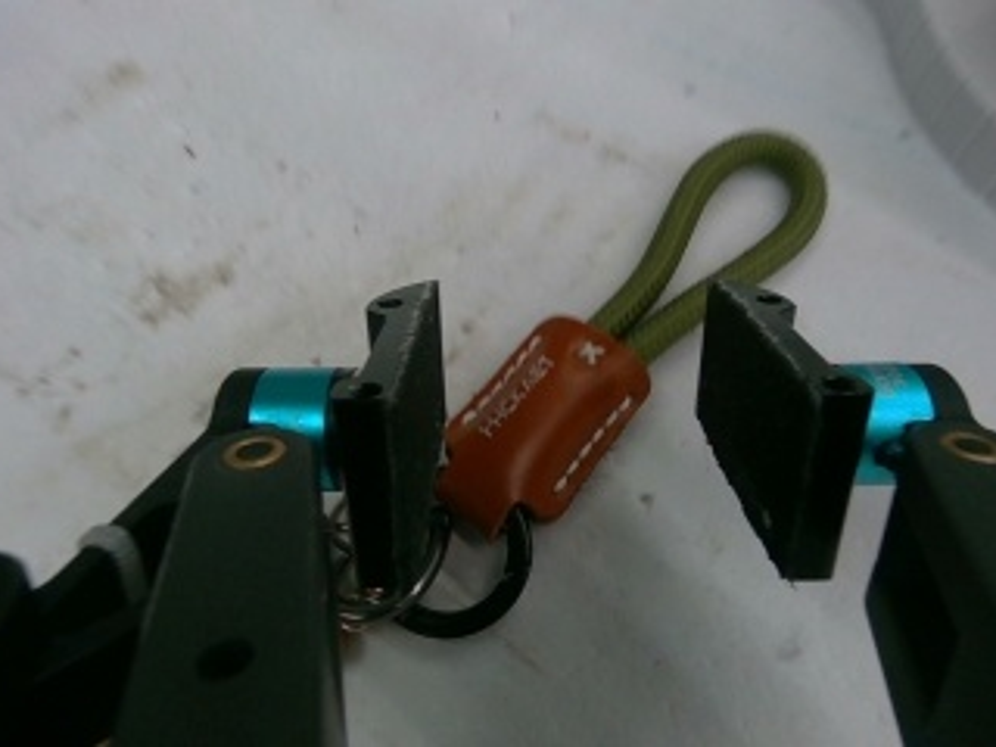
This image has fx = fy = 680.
Compute the depth of the orange tag in camera coordinates.
A: 4.3 inches
B: 8.8 inches
C: 18.0 inches
D: 36.6 inches
Answer: A
Tell me the width of the orange tag in the real world.
A: 0.4 inches
B: 0.9 inches
Answer: B
Give me the longest visible dimension of the orange tag.
A: 3.1 inches
B: 0.7 inches
C: 0.4 inches
D: 1.5 inches
Answer: D
